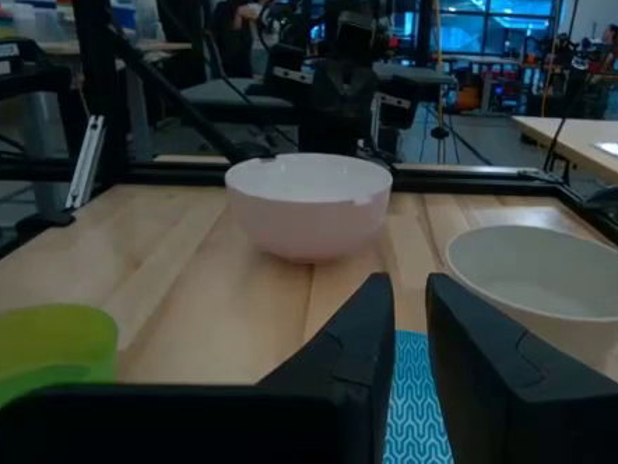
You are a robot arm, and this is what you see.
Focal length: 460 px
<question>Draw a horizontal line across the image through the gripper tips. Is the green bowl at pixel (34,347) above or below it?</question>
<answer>Below.</answer>
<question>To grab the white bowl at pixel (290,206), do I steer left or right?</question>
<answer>Left.</answer>
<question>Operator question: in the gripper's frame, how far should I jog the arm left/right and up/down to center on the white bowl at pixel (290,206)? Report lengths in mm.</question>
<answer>79 millimetres to the left, then 87 millimetres down.</answer>
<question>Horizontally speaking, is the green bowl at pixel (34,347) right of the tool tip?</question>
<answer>Nope.</answer>
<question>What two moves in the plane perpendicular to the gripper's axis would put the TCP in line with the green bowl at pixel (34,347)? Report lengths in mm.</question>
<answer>247 millimetres to the left, then 147 millimetres down.</answer>
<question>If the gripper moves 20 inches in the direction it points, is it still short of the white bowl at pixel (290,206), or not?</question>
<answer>Nope.</answer>
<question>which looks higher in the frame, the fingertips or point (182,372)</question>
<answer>The fingertips.</answer>
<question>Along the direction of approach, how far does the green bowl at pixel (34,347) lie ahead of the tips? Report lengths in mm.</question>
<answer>174 millimetres.</answer>
